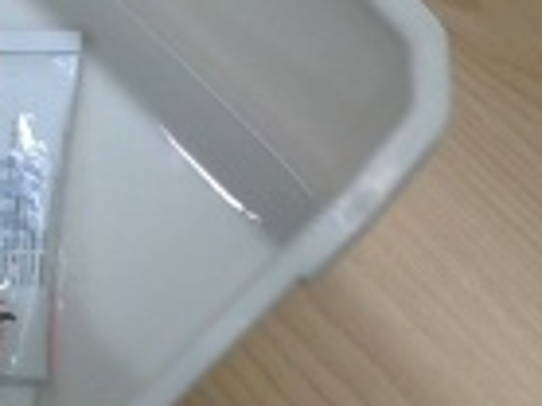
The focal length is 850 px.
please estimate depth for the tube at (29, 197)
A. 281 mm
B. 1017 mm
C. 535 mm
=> A
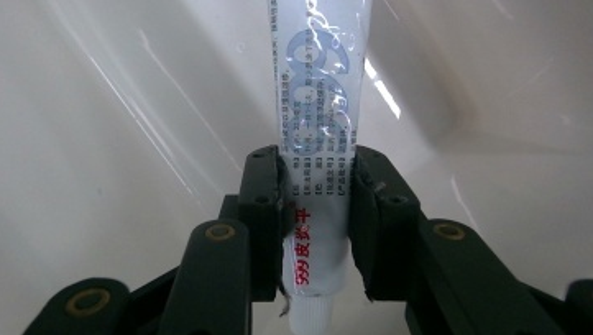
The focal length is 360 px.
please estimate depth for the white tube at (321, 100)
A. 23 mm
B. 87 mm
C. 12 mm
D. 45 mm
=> B
